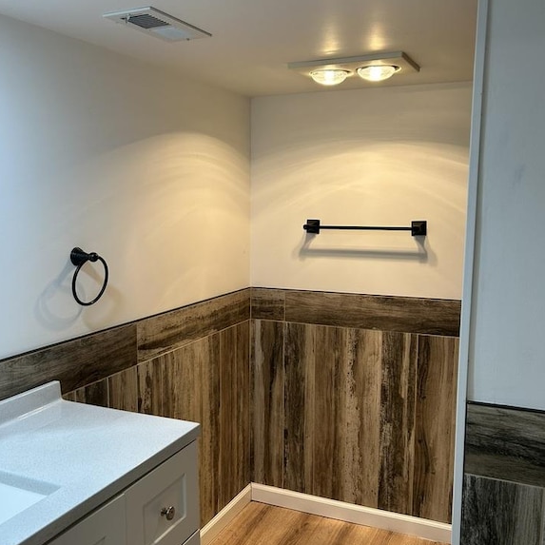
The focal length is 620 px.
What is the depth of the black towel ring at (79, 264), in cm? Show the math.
Endpoints: (81, 248), (85, 307)
True span ≈ 20.0 cm
Span in the image = √((85 − 81)² + (307 − 248)²) = 59 px
Depth = focal length × true span / span in the image = 620 × 20.0 / 59 = 210.2 cm
